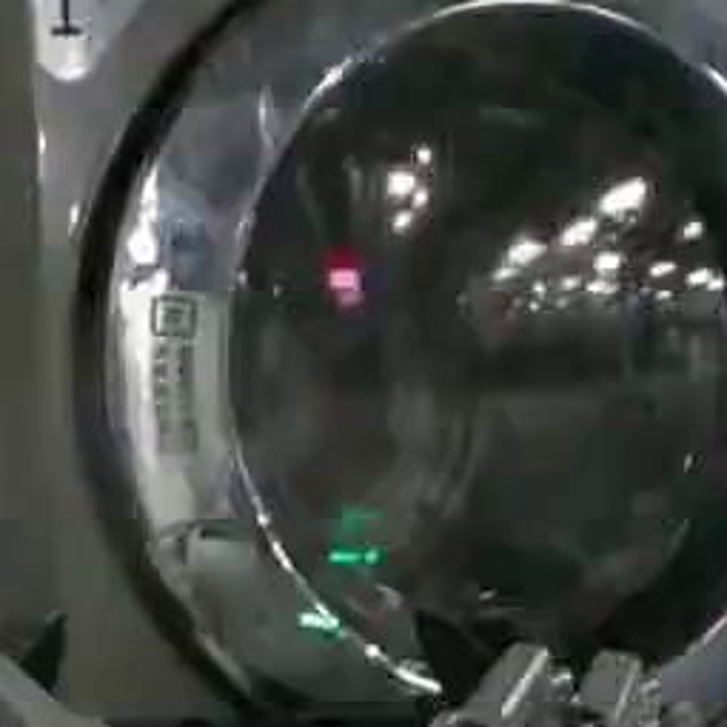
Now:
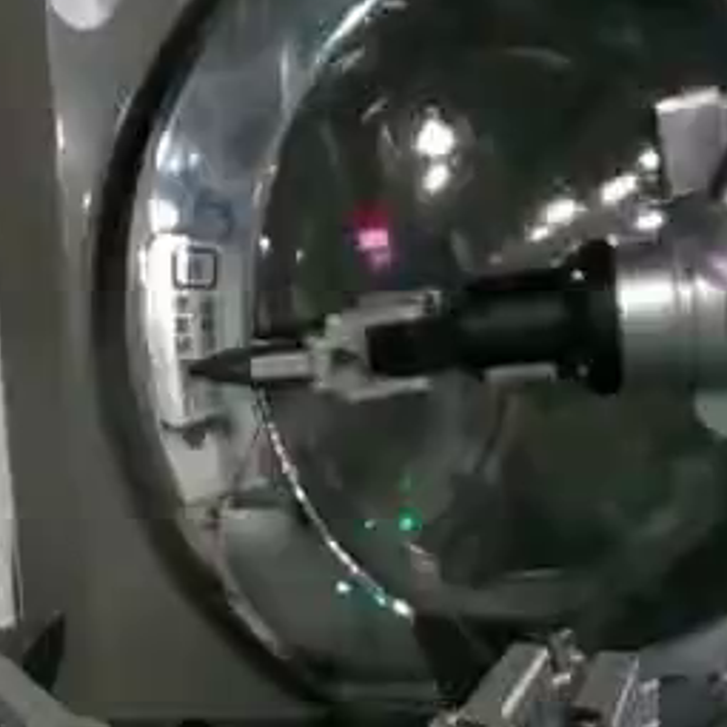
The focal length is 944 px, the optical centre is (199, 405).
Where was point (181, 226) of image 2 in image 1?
[161, 263]
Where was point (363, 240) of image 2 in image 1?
[334, 280]
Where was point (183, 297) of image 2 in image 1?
[162, 344]
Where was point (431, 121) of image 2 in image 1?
[403, 170]
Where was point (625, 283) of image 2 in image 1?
moved
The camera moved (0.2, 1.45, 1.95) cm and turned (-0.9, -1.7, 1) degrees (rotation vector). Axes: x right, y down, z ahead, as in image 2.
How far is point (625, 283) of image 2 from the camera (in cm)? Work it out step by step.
In image 1: it moved, so can't triangulate
Estimated depth ≈ 39.0 cm
